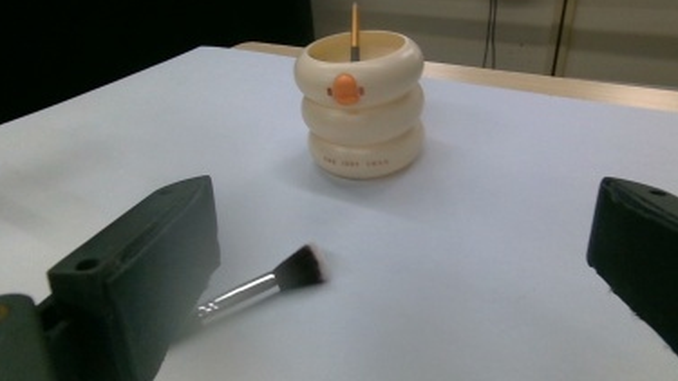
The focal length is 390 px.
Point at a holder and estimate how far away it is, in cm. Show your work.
Location: (360, 105)
Edges: (302, 107), (421, 102)
Span in pixels = √((421 - 302)² + (107 - 102)²) = 119 px
True span ≈ 9.4 cm
Distance = focal length × true span / span in pixels = 390 × 9.4 / 119 = 30.8 cm
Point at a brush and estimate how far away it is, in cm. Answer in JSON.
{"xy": [273, 280], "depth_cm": 23.5}
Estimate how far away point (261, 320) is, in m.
0.22
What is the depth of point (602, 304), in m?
0.21
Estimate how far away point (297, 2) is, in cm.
148.5
